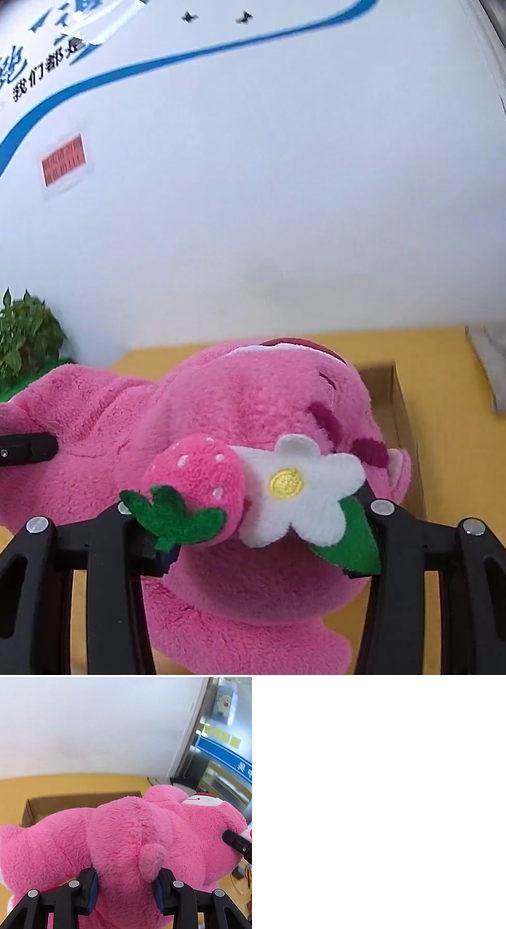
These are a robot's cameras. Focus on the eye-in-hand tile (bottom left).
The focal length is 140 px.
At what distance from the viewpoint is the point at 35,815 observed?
1.263 feet

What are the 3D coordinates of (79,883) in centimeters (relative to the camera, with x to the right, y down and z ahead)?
(-2.8, 4.7, 7.1)

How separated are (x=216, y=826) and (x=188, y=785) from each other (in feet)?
2.855

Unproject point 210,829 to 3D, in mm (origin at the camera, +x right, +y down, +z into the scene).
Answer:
(98, 28, 141)

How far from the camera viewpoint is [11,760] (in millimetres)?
600

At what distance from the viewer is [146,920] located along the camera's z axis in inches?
3.09

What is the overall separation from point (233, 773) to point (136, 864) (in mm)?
937

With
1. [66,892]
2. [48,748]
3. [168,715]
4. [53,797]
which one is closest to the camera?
[66,892]

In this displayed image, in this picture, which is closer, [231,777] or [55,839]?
[55,839]

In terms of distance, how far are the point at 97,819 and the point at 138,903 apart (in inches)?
2.80

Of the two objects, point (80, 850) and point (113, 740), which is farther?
point (113, 740)

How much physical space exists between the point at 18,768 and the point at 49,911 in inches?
35.01

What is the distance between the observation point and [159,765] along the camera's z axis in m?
1.019

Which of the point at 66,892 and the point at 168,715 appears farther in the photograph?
the point at 168,715

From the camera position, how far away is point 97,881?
0.086 metres

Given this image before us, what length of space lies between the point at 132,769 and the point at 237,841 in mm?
888

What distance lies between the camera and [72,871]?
96 mm

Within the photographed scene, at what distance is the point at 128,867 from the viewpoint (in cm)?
8.9

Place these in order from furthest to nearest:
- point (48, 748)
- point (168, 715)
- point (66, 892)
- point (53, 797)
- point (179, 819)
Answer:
point (168, 715) → point (48, 748) → point (53, 797) → point (179, 819) → point (66, 892)

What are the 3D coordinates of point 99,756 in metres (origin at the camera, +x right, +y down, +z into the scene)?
(-0.160, -0.289, 0.826)

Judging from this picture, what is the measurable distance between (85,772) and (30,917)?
0.881 m

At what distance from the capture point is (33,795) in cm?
51.3

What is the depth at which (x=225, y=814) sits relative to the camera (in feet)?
0.458
